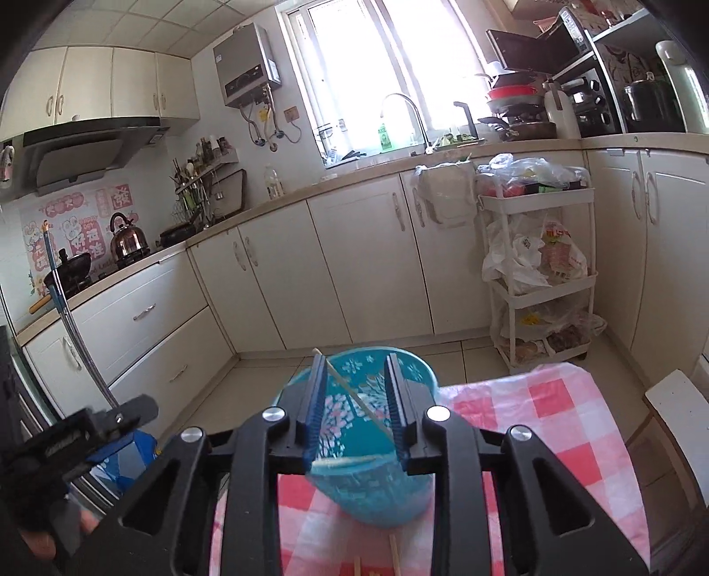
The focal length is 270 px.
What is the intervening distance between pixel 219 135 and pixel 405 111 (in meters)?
1.22

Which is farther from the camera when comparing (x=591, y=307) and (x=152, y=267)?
(x=152, y=267)

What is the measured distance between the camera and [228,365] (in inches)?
56.07

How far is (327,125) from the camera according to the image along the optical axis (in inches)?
54.30

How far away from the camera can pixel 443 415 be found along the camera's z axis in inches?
2.93

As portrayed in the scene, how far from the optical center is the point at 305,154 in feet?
4.68

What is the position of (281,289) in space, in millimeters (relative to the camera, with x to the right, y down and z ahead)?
(-343, -36, 1212)

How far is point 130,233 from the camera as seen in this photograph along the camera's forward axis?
1087mm

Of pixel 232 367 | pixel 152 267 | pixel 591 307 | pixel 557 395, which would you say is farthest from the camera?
pixel 232 367

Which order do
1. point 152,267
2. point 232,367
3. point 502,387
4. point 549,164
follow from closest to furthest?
point 502,387 < point 549,164 < point 152,267 < point 232,367

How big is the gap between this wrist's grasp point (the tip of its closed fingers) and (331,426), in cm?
16.6

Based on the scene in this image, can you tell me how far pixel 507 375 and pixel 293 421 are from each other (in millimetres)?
1001

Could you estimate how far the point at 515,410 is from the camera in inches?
11.29

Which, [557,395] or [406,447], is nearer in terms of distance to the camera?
[406,447]

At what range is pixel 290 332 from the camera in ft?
4.31

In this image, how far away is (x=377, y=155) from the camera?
4.478 feet

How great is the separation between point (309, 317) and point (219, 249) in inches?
21.98

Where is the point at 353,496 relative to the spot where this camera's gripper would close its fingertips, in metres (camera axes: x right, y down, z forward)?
(-0.003, 0.103, 0.025)

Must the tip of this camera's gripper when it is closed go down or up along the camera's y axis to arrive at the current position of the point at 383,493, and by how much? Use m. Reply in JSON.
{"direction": "down", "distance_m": 0.103}

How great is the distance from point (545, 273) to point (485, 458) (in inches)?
35.46

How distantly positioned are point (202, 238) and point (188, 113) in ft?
3.55

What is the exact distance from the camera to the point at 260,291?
1246mm

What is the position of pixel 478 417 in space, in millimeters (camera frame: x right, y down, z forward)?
(157, 156, 303)

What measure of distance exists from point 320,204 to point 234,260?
0.52 metres

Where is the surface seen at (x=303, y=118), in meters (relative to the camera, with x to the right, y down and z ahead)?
(-0.310, -1.047, 1.339)

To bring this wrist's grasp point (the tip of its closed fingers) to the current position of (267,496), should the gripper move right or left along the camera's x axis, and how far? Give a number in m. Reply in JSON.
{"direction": "left", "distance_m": 0.022}
